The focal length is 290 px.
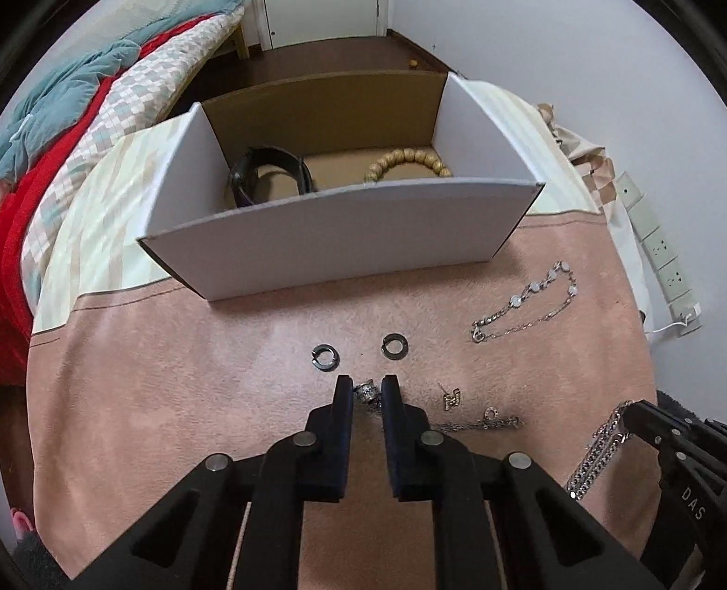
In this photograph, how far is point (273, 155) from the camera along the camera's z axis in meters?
0.180

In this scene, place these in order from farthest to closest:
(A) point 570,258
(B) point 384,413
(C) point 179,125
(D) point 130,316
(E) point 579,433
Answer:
(C) point 179,125, (A) point 570,258, (D) point 130,316, (E) point 579,433, (B) point 384,413

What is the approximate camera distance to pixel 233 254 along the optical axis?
11.8cm

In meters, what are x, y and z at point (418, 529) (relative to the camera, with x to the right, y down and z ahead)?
(0.028, 0.118, 0.106)

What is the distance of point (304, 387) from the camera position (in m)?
0.137

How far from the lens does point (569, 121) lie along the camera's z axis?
59.2 centimetres

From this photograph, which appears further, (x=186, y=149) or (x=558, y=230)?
(x=558, y=230)

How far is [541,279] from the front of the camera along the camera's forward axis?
0.540ft

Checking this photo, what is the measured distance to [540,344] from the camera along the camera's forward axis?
0.481 ft

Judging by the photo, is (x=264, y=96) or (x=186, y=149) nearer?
(x=186, y=149)

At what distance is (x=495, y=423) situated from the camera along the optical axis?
12.9 cm

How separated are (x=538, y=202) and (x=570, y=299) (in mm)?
86

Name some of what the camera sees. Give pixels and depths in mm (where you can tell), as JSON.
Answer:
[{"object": "box", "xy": [344, 234], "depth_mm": 122}, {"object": "ring", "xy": [366, 392]}, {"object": "bangle", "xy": [270, 174]}]

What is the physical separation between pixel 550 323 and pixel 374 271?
11.6 cm

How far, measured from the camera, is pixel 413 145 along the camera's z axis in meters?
0.210

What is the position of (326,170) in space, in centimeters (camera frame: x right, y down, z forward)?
(-2.7, -9.3, 19.6)

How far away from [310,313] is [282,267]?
0.101 ft
